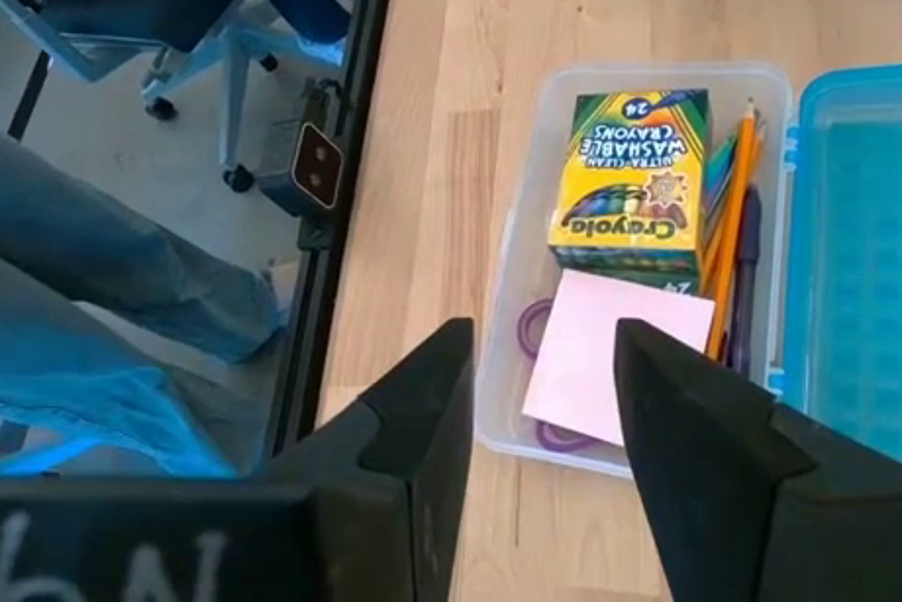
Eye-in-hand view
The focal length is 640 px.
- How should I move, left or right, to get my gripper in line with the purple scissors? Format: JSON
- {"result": "right"}
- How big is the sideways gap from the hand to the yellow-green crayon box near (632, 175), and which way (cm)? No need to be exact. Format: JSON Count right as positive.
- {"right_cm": 7}
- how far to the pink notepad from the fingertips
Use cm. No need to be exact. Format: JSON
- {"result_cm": 21}
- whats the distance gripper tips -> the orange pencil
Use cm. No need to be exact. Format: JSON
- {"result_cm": 25}
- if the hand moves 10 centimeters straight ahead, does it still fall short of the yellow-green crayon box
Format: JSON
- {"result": true}
